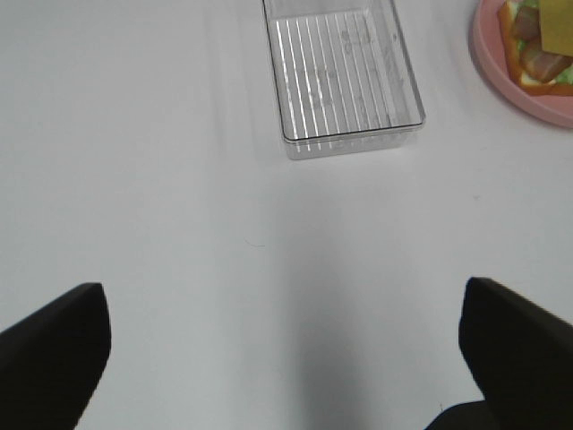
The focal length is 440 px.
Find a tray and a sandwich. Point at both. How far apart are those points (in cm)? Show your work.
Tray: pixel (344, 75), depth ≈ 47.8 cm
Sandwich: pixel (540, 46), depth ≈ 45.0 cm
Difference in the image plane ≈ 19.5 cm
Depth difference = 47.8 − 45.0 = 2.8 cm
Straight-line distance = √(difference in the image plane² + depth difference²) = √(19.5² + 2.8²) = 19.7 cm
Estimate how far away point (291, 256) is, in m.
0.41
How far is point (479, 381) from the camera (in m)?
0.11
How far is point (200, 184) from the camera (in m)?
0.43
